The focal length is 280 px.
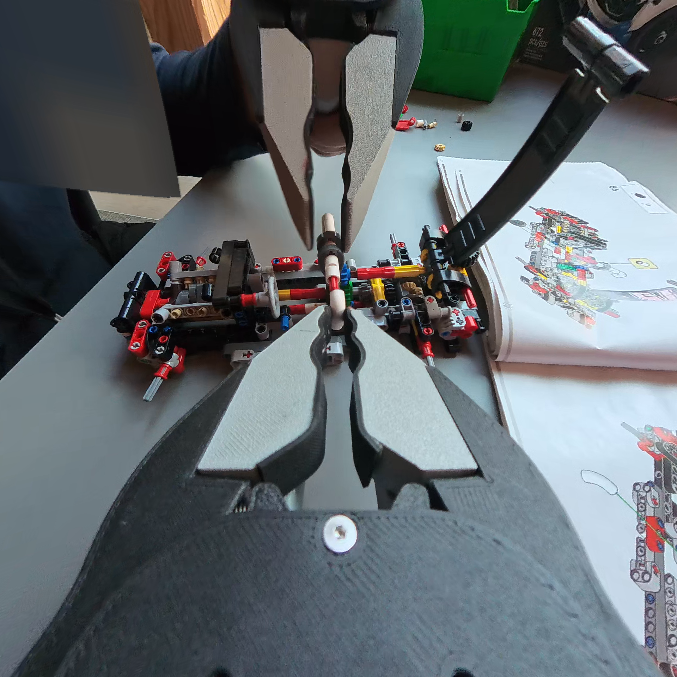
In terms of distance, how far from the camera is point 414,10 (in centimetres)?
13.8

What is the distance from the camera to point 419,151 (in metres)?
0.354

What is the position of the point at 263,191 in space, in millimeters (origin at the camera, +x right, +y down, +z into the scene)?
(-82, -159, 308)

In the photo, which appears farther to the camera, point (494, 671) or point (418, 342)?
point (418, 342)

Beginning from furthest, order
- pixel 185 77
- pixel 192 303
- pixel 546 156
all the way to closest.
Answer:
pixel 185 77 → pixel 192 303 → pixel 546 156

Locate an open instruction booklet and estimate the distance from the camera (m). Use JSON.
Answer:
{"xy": [586, 329], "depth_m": 0.178}

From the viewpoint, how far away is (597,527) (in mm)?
140

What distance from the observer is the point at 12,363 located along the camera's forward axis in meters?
0.250

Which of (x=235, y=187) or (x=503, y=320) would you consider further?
(x=235, y=187)

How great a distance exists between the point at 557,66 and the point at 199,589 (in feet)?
2.605

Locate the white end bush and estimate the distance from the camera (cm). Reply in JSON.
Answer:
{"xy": [337, 307], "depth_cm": 14.5}

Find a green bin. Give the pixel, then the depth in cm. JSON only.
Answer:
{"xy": [465, 47], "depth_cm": 39.4}

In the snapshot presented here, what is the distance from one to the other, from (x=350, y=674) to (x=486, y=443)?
5.2cm

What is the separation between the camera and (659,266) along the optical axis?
0.692ft

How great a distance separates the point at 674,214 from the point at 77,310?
51.9cm

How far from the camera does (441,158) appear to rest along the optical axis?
0.330m

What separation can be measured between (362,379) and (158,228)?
286mm

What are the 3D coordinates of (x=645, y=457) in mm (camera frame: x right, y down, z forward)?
(168, 65, 155)

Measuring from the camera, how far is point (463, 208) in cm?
26.3

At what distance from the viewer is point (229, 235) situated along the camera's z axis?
26.9 centimetres
